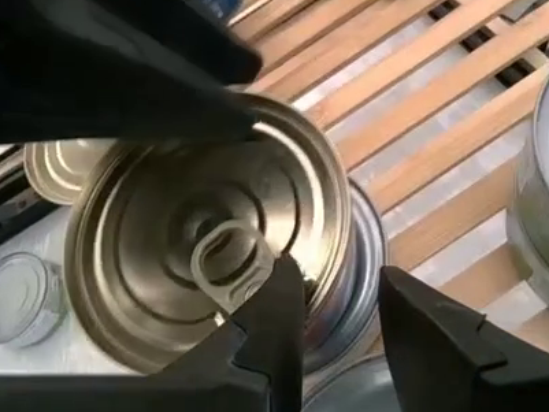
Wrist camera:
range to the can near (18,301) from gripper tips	40.5 cm
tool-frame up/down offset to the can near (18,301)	down 16.9 cm
